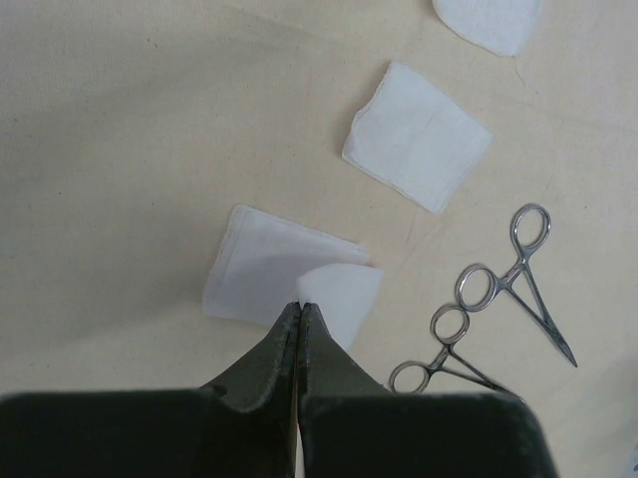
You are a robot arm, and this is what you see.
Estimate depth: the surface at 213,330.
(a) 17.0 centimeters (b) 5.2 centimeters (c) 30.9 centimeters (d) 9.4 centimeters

a

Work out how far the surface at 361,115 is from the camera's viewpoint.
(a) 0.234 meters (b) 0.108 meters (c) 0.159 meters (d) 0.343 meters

c

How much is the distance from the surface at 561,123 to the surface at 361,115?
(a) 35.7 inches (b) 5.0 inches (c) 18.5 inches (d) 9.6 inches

b

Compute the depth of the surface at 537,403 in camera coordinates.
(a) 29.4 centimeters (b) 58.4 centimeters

a

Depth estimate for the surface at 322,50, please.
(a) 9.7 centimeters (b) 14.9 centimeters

b

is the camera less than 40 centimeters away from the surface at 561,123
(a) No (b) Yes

b

